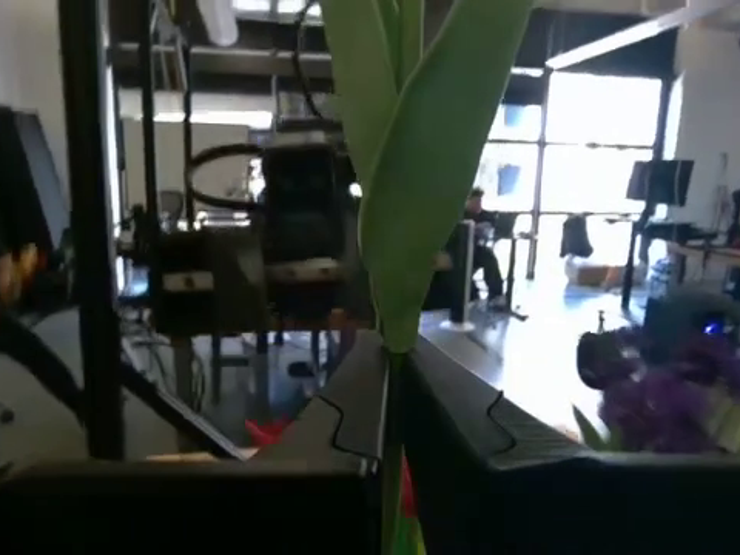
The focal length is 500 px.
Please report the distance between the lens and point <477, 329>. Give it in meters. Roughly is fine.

4.09 m from the camera.

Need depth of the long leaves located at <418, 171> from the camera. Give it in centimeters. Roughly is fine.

It's 8 cm away.

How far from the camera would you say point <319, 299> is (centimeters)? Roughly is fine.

28 cm, roughly.

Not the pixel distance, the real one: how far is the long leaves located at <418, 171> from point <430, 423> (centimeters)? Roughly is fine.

Straight line: 4 cm.

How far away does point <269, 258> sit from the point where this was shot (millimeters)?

283 mm.

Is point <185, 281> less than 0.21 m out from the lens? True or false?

False

